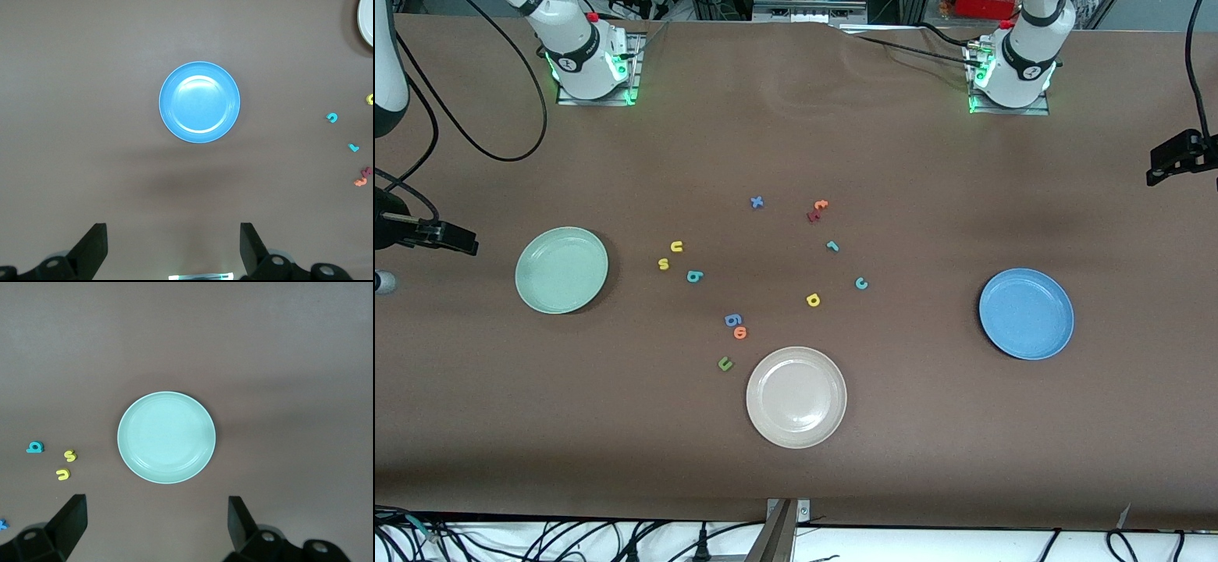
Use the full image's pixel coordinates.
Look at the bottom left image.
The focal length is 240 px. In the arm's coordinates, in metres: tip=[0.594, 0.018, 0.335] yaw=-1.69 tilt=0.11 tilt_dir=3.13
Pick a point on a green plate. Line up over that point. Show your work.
Green plate: pixel (166, 436)
Where the gripper would land: (166, 405)
Error right in the picture ≈ -0.001 m
Error up in the picture ≈ -0.067 m
Picture right, in the arm's axes = (cos(yaw), sin(yaw)) = (cos(-1.69), sin(-1.69)) = (-0.119, -0.993)
Picture up, in the arm's axes = (-sin(yaw), cos(yaw)) = (0.993, -0.119)
Move = error right * picture right + error up * picture up = -0.001 * (-0.119, -0.993) + (-0.067) * (0.993, -0.119) = (-0.066, 0.009) m
New position = tip + move = (0.594, 0.018) + (-0.066, 0.009) = (0.528, 0.027) m
Length of the move = sqrt((-0.066)^2 + 0.009^2) = 0.067 m
Lined up before moving (within 0.02 m)? 0.067 >= 0.02, so no
